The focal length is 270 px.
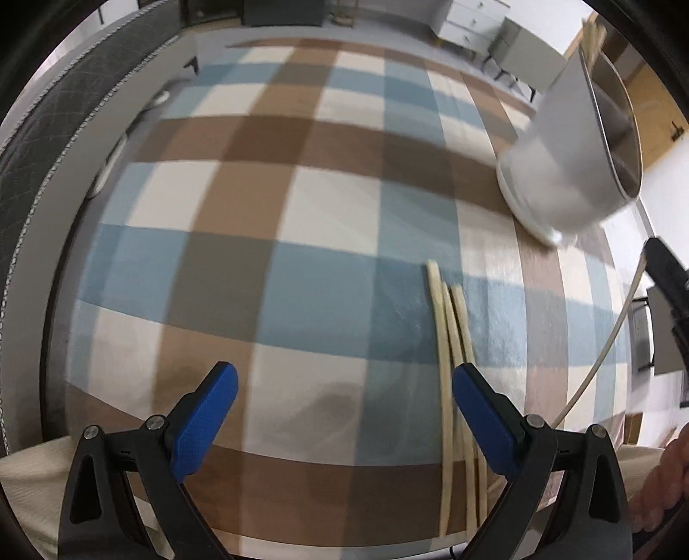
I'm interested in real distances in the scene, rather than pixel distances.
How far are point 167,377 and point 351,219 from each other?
0.151 metres

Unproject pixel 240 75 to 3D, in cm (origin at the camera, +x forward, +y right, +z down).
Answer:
(20.7, -11.6, -24.7)

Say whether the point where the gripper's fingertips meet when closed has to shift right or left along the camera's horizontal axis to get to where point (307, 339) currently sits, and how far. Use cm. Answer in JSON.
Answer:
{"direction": "left", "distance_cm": 1.9}

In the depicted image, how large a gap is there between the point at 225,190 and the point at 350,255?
0.326 ft

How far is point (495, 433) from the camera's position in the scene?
2.70 inches

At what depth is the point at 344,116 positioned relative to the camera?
0.199 meters

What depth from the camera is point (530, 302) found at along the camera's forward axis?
17.3cm

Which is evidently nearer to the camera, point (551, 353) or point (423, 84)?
point (551, 353)

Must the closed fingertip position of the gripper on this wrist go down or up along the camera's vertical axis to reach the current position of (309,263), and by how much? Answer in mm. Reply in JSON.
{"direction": "up", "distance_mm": 53}

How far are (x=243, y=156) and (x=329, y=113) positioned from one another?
0.089 meters

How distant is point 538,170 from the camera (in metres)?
0.145

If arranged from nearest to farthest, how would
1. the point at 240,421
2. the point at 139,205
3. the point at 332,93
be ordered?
the point at 240,421, the point at 139,205, the point at 332,93

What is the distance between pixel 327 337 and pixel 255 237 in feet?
0.247

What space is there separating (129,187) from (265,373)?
0.189 m

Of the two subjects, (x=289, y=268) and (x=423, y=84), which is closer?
(x=289, y=268)

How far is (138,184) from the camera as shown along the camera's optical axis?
0.155 meters

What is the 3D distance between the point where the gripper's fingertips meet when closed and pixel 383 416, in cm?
4.1

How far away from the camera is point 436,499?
0.409ft

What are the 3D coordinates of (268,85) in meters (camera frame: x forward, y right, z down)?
(0.204, -0.078, -0.216)

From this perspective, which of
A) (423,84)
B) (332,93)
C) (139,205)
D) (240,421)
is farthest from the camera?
(423,84)

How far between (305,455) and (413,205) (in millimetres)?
176

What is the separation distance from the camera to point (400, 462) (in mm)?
130

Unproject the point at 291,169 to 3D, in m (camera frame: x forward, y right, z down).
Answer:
(0.174, -0.037, -0.089)

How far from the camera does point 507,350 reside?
0.159m

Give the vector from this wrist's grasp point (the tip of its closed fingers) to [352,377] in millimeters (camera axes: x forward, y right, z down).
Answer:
(11, 5, 11)

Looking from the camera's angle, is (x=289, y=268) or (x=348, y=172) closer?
(x=289, y=268)

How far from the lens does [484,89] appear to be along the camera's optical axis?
0.276 metres
